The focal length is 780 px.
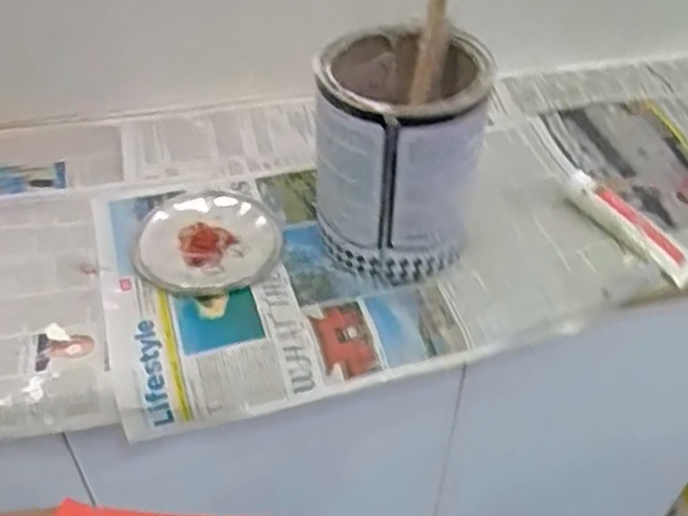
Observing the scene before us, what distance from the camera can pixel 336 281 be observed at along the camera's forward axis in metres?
0.804

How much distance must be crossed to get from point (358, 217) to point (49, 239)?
341mm

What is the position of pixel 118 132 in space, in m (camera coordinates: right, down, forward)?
(-0.286, -0.159, 0.986)

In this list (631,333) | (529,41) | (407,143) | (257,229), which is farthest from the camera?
(529,41)

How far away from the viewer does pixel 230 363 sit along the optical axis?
2.382 feet

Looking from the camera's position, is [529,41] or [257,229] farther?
[529,41]

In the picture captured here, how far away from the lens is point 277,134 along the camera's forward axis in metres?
0.968

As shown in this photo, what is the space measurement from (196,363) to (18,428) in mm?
165

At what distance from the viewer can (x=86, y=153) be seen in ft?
3.116

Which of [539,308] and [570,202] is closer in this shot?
[539,308]

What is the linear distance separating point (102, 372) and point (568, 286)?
0.471 meters

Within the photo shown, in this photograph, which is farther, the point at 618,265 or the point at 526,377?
the point at 526,377

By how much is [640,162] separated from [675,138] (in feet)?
0.262

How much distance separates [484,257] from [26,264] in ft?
1.592

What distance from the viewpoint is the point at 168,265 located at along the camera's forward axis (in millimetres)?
807

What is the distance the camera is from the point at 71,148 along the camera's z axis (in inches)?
37.66

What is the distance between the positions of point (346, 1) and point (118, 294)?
0.614 metres

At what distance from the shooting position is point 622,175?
0.919 m

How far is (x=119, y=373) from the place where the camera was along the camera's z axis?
71.9 centimetres

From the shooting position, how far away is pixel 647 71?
1118 mm

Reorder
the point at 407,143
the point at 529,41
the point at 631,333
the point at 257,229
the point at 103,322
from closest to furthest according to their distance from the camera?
the point at 407,143
the point at 103,322
the point at 257,229
the point at 631,333
the point at 529,41

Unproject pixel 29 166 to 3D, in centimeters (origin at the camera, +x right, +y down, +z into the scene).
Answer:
(-37.9, -11.1, 93.7)

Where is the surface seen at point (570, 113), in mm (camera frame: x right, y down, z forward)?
(296, -189, 1019)
